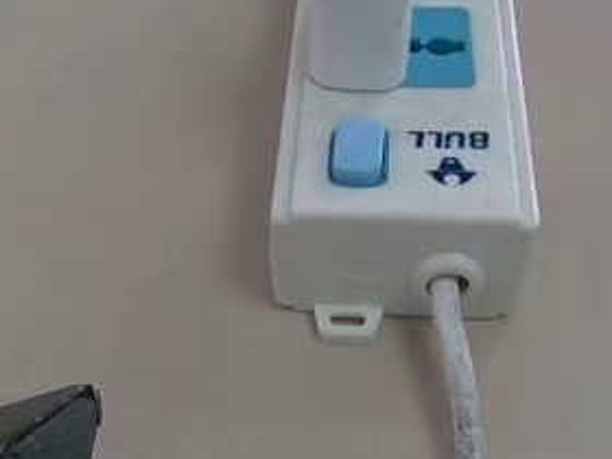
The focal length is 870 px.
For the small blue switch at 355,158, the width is 13 millimetres.
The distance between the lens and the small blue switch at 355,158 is 184 millimetres.
